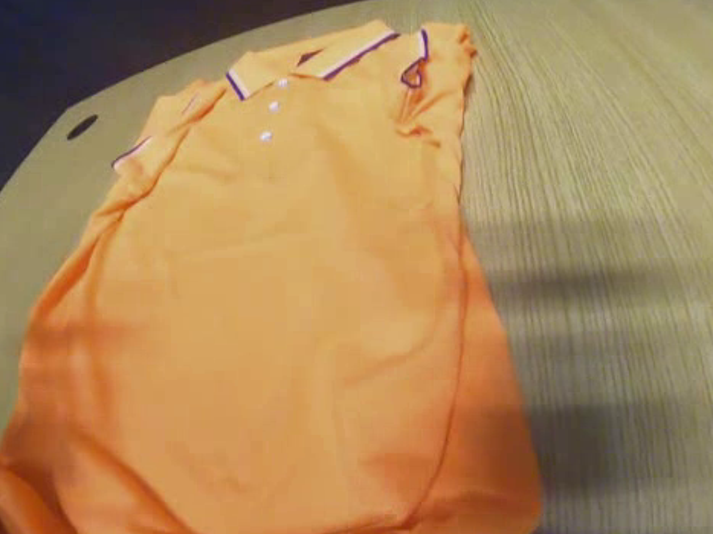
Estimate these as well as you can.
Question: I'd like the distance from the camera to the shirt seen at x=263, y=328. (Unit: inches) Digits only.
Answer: 9

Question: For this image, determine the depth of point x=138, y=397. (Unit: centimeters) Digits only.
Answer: 23

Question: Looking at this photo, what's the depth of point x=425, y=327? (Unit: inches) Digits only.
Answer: 8

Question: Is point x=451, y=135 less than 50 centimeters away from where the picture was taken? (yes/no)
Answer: yes

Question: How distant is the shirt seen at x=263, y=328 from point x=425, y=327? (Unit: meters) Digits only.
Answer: 0.08

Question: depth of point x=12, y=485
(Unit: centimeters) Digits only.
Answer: 19

